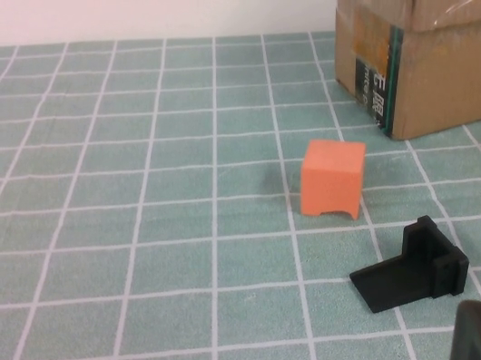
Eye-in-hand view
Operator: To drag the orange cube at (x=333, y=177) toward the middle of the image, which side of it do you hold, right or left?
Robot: Left
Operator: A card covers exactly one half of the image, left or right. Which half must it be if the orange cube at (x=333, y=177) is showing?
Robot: Left
